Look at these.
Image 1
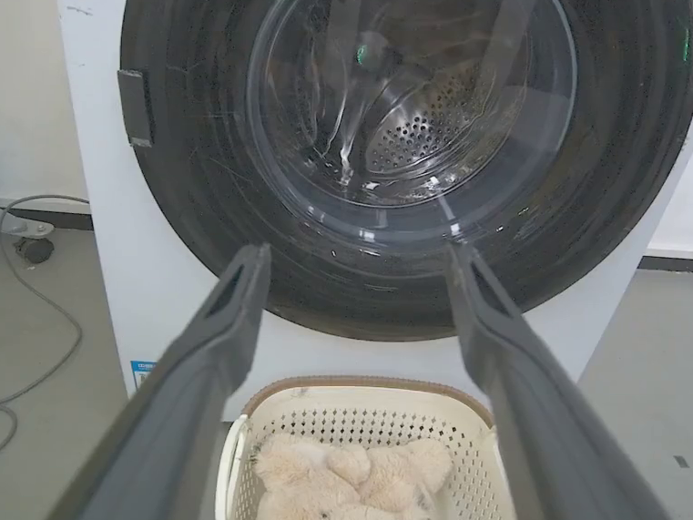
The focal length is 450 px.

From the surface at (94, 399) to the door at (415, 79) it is 65.2 cm.
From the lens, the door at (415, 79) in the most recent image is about 45.9 cm away.
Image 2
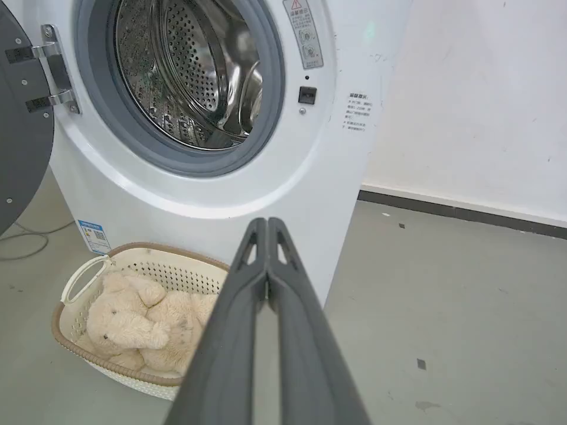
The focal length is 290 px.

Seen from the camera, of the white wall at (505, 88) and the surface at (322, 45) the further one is the white wall at (505, 88).
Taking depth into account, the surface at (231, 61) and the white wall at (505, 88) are 71.8 cm apart.
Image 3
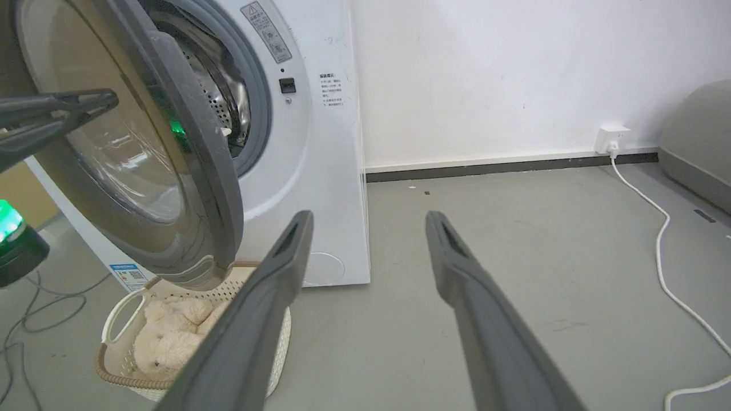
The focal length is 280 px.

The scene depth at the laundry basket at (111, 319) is 46.8 cm.
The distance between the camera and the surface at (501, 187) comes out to 101.0 cm.
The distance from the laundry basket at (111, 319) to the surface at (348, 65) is 58.8 cm.
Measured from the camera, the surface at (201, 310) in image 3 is 52.2 cm away.
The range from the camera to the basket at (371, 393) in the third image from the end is 58.1 cm.
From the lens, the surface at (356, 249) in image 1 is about 50.5 cm away.
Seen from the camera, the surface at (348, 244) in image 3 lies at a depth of 59.7 cm.
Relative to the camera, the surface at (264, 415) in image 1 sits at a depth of 54.1 cm.
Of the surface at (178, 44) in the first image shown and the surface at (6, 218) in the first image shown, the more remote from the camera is the surface at (6, 218) in the first image shown.
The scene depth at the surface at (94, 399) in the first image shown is 70.0 cm.
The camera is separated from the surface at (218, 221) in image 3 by 27.2 cm.
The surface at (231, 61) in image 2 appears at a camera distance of 74.7 cm.
